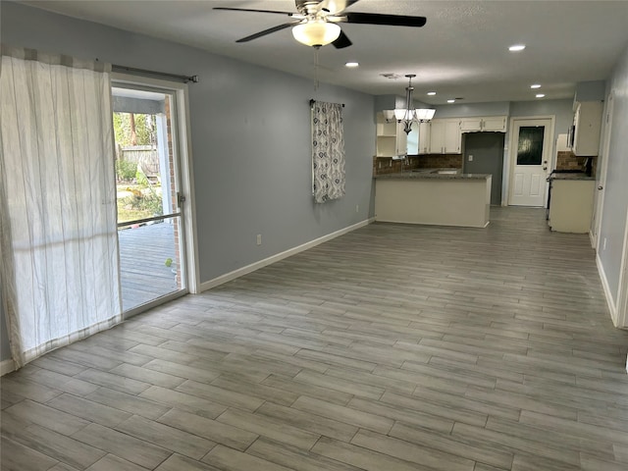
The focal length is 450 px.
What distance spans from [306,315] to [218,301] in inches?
37.6

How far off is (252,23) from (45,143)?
5.69 feet

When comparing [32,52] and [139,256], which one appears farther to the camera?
[139,256]

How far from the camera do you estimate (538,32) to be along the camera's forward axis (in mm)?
3779

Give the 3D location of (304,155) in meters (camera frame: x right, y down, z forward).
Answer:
(-0.13, -1.14, 6.36)

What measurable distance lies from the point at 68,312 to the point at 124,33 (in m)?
2.25

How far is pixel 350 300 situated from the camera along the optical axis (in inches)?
170

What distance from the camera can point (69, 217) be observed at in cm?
328

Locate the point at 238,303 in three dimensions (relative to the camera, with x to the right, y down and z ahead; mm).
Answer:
(-718, 652, 4273)

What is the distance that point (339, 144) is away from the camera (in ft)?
23.6

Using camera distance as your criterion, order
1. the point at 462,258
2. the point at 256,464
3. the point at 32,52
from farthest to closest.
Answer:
the point at 462,258 → the point at 32,52 → the point at 256,464

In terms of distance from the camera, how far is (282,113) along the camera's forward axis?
5.79m

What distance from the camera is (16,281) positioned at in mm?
2986

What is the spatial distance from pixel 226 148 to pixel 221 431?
3.22m

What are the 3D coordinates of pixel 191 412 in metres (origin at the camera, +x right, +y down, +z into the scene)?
(-0.68, 0.99, 2.50)

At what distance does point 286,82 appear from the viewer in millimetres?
5816

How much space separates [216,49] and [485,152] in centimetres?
842

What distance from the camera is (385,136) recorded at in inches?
348

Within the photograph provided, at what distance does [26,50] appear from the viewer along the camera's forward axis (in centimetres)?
291

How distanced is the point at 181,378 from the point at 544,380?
2.30 m

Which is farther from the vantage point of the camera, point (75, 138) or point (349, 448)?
point (75, 138)

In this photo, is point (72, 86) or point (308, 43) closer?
point (308, 43)

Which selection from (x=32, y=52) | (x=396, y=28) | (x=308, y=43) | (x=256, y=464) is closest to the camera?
(x=256, y=464)
